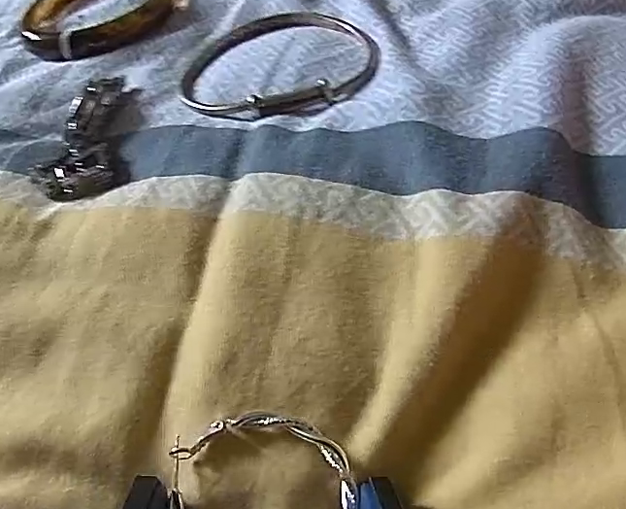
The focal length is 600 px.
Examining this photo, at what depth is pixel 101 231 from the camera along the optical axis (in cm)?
15.9

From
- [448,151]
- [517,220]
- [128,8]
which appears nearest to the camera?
[517,220]

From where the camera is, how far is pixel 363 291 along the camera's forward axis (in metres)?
0.133

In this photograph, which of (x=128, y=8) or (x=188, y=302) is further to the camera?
(x=128, y=8)

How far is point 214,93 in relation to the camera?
197 millimetres

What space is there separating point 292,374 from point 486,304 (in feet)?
0.145

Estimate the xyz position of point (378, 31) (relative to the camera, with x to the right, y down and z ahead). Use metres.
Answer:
(0.025, -0.082, 0.208)

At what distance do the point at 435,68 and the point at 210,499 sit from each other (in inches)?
5.72

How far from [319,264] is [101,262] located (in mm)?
59

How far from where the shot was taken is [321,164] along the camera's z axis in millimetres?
161

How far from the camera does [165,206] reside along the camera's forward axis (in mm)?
161

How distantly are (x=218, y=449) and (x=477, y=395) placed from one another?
0.054 m

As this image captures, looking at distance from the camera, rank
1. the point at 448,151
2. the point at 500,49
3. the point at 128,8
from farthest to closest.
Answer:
the point at 128,8 → the point at 500,49 → the point at 448,151

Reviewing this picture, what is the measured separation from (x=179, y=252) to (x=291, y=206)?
1.22 inches

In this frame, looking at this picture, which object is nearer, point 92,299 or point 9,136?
point 92,299

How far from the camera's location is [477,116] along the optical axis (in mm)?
164

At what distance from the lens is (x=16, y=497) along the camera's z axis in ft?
0.358

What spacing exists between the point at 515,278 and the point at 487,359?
0.020 meters

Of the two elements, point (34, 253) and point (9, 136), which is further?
point (9, 136)

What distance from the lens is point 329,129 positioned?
0.562 feet

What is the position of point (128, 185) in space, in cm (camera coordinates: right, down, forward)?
(-5.4, -2.1, 17.1)

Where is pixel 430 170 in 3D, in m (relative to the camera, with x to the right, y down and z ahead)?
(0.030, -0.022, 0.152)

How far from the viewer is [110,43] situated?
9.00 inches
